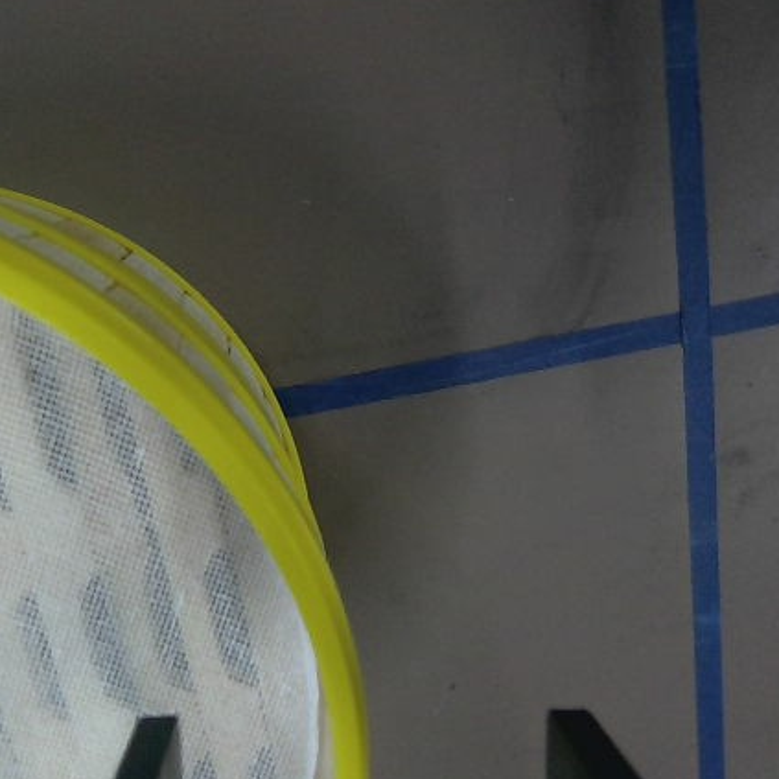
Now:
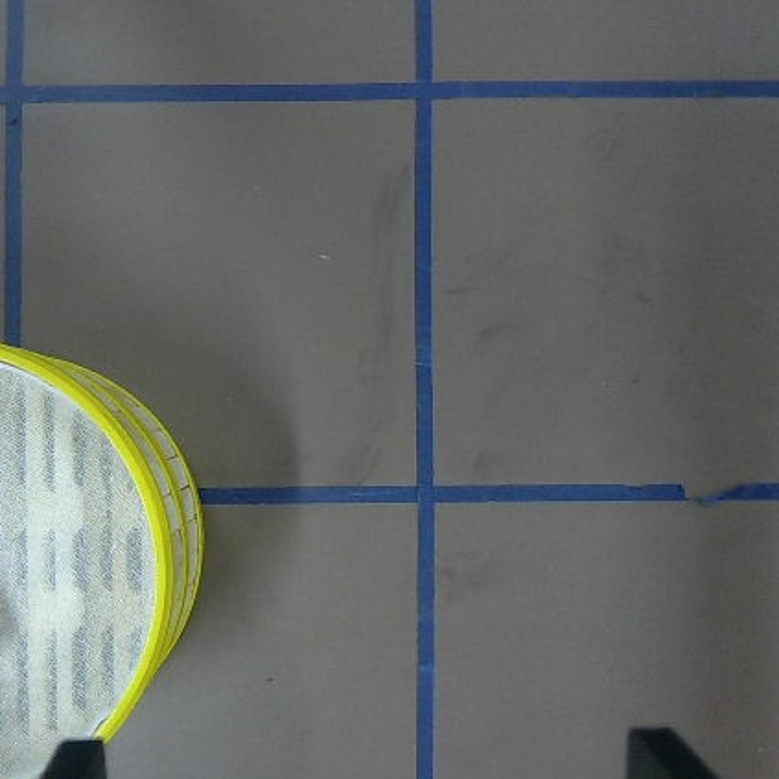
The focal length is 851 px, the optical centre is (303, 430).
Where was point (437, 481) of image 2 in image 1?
[716, 296]
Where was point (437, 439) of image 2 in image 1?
[713, 216]
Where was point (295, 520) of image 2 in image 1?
[462, 416]
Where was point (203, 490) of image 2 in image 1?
[286, 392]
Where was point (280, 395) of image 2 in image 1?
[407, 178]
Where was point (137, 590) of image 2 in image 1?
[249, 678]
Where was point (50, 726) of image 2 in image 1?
out of view
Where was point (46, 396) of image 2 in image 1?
out of view
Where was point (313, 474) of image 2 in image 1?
[488, 324]
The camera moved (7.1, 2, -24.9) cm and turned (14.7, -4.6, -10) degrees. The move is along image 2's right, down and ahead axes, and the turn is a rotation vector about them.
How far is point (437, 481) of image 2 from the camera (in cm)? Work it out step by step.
In image 1: (716, 296)
Lens distortion: small
With the camera's turn undone = (716, 296) rotated by (-14.7, 4.6, 10) degrees = (804, 597)
Shift in x = 804 − 437 = 367 px
Pixels from centre = 804 − 303 = 501 px
Depth = (focal length × move right − pixels from centre × move ahead) ÷ shift = (851 × 7.1 − 501 × (-24.9)) ÷ 367 = (6042.1 − (-12474.9)) ÷ 367 = 18517 ÷ 367 = 50.5 cm
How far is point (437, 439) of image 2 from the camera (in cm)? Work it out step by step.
In image 1: (713, 216)
Lens distortion: small
With the camera's turn undone = (713, 216) rotated by (-14.7, 4.6, 10) degrees = (804, 515)
Shift in x = 804 − 437 = 367 px
Pixels from centre = 804 − 303 = 501 px
Depth = (focal length × move right − pixels from centre × move ahead) ÷ shift = (851 × 7.1 − 501 × (-24.9)) ÷ 367 = (6042.1 − (-12474.9)) ÷ 367 = 18517 ÷ 367 = 50.5 cm
